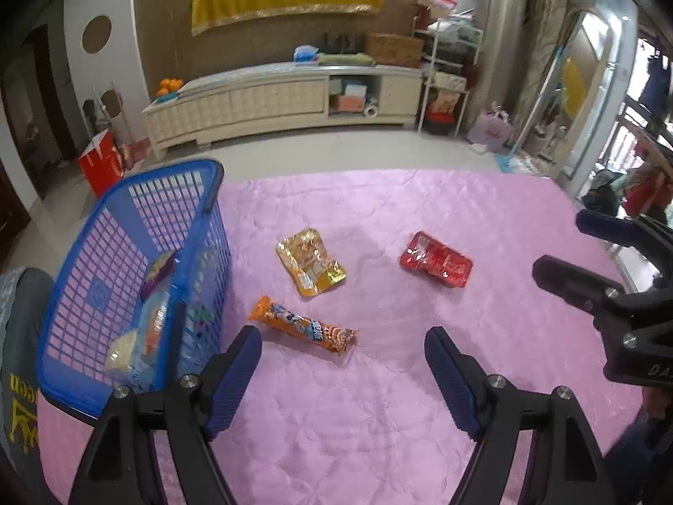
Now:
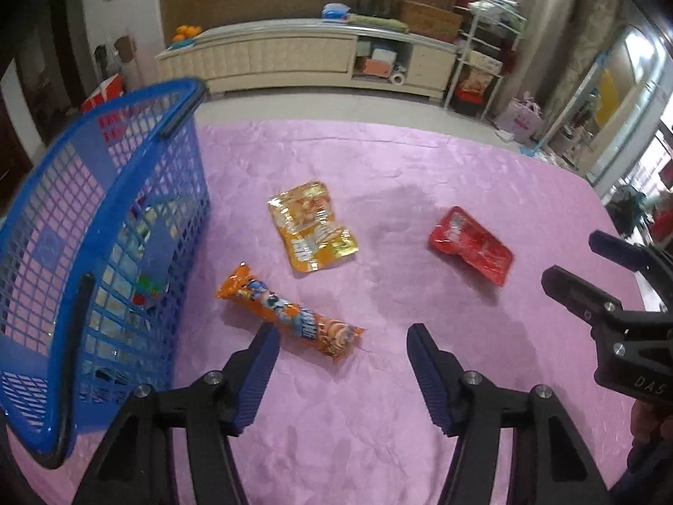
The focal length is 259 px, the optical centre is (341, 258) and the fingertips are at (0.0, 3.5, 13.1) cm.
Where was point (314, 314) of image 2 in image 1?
[320, 323]
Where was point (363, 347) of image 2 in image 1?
[358, 343]
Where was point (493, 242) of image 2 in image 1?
[453, 254]
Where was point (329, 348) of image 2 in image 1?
[333, 345]
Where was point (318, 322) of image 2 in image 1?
[324, 328]
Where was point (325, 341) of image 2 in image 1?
[330, 341]
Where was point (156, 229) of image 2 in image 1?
[205, 273]
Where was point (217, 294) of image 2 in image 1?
[249, 318]
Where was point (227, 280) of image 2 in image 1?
[254, 307]
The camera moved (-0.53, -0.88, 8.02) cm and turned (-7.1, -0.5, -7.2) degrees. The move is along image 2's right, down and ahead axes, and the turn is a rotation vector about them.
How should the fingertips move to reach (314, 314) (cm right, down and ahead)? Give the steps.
In image 1: (320, 323)
Lens distortion: small
With the camera's turn undone = (320, 323) rotated by (7.1, 0.5, 7.2) degrees = (317, 287)
Disparity in y = 287 - 314 = -27 px
Pixels from centre = 287 - 258 = 29 px
Depth = (focal length * move down - pixels from centre * move ahead) / disparity = (259 * (-0.88) - 29 * 8.02) / (-27) = (-227.92 - 232.58) / (-27) = -460.5 / (-27) = 17.1 cm
Right of the camera = (x - centre x) * depth / focal length = (314 - 341) * 17.1 / 259 = -1.8 cm
Down from the camera = (y - centre y) * depth / focal length = (314 - 258) * 17.1 / 259 = 3.7 cm
From the fingertips = (right, down, depth) - fingertips = (-1.8, 3.7, 17.1) - (0.0, 3.5, 13.1) = (-1.8, 0.2, 4.0) cm
Would closing now pinch that exact spot? no
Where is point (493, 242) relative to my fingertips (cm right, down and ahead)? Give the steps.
In image 1: (453, 254)
Lens distortion: too large to triangulate
Estimated depth ≈ 23.8 cm
Right of the camera ≈ 15.8 cm
Down from the camera ≈ -1.7 cm
From the fingertips = (right, down, depth) - fingertips = (15.8, -1.7, 23.8) - (0.0, 3.5, 13.1) = (15.8, -5.2, 10.7) cm
Would closing now pinch that exact spot? no
